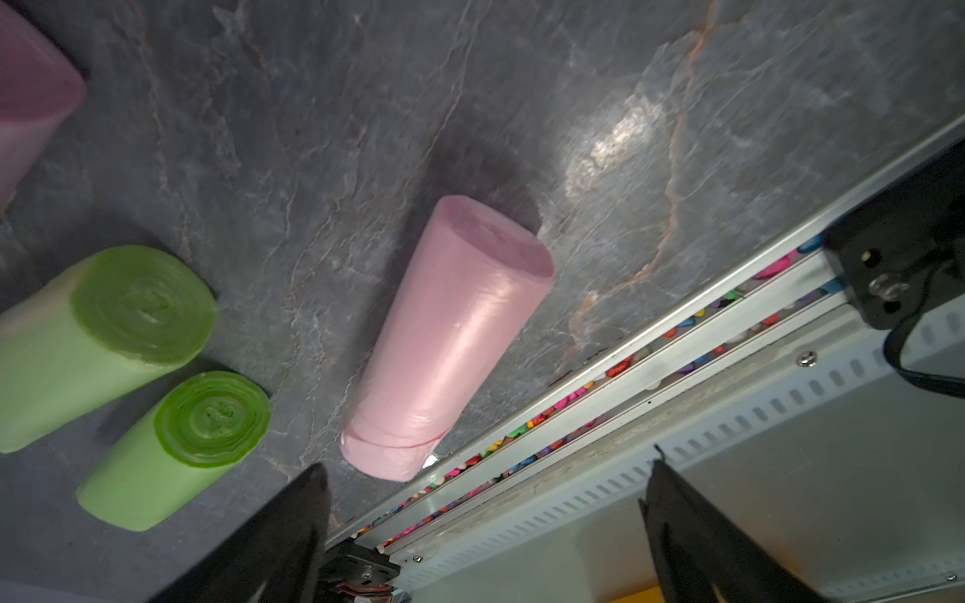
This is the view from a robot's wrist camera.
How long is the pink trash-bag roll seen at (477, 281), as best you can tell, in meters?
Around 0.126 m
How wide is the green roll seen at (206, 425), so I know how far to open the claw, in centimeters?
Around 4.3 cm
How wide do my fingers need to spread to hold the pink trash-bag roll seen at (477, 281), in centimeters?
Around 4.5 cm
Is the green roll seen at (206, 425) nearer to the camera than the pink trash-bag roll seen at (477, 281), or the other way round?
The pink trash-bag roll
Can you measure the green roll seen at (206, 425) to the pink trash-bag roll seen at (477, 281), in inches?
Around 6.3 in
